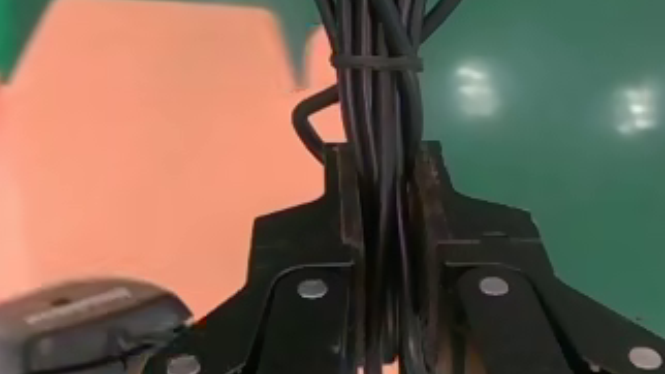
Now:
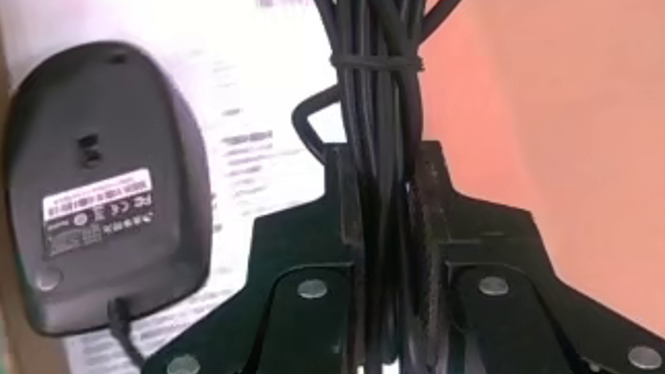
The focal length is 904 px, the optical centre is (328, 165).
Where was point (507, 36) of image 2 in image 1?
[62, 233]
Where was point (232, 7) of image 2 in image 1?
out of view
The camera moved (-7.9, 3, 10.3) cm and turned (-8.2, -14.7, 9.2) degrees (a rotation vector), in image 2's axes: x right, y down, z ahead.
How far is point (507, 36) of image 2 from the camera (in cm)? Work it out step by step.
Same point in image 1: (62, 233)
Lens distortion: small
Corrected for the turn = (62, 233) rotated by (8.2, 14.7, -9.2) degrees = (304, 125)
Shift in x = 304 - 507 = -203 px
Pixels from centre = 304 - 328 = -24 px
Depth = (focal length * move right - pixels from centre * move ahead) / shift = (904 * (-7.9) - (-24) * 10.3) / (-203) = (-7141.6 - (-247.2)) / (-203) = -6894.4 / (-203) = 34.0 cm
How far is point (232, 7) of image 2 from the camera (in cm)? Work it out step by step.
Same point in image 1: out of view, so can't triangulate
Depth ≈ 33.8 cm
